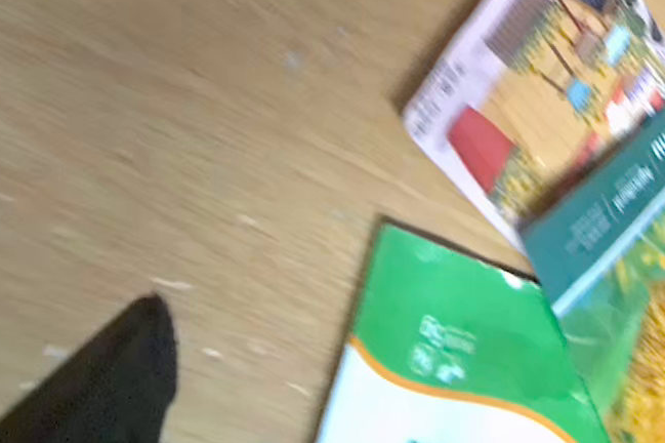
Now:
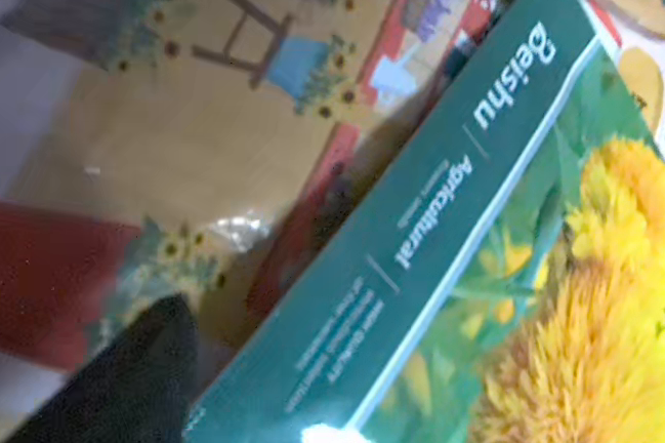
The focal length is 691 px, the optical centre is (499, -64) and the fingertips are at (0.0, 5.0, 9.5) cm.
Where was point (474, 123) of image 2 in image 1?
[653, 153]
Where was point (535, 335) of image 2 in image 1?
out of view
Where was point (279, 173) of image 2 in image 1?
[564, 141]
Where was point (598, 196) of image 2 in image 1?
out of view
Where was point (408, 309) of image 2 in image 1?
[618, 229]
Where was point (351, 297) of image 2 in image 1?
[593, 210]
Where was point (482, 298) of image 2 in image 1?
[653, 247]
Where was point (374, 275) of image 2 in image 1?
[604, 205]
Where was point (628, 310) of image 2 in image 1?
out of view
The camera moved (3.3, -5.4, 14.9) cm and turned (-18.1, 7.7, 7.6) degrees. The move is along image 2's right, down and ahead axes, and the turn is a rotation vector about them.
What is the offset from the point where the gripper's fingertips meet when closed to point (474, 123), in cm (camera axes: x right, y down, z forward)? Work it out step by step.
In image 1: (653, 153)
Lens distortion: small
Corrected for the turn = (653, 153) rotated by (18.1, -7.7, -7.6) degrees = (564, -88)
Shift in y = -88 − 123 = -211 px
Pixels from centre = -88 − (-64) = -24 px
Depth = (focal length × move down − pixels from centre × move ahead) / shift = (691 × (-5.4) − (-24) × 14.9) / (-211) = (-3731.4 − (-357.6)) / (-211) = -3373.8 / (-211) = 16.0 cm
Right of the camera ≈ -0.6 cm
Down from the camera ≈ 4.1 cm
From the fingertips = (right, down, depth) − fingertips = (-0.6, 4.1, 16.0) − (0.0, 5.0, 9.5) = (-0.6, -0.9, 6.5) cm
If I closed now, would that point be between the fingertips? no
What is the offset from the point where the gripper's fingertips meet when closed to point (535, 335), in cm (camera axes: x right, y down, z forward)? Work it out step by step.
In image 1: out of view, so can't triangulate
Estimated depth ≈ 15.6 cm
Right of the camera ≈ 0.8 cm
Down from the camera ≈ 8.4 cm
From the fingertips = (right, down, depth) − fingertips = (0.8, 8.4, 15.6) − (0.0, 5.0, 9.5) = (0.8, 3.4, 6.1) cm
If I closed now, would that point be between the fingertips? no
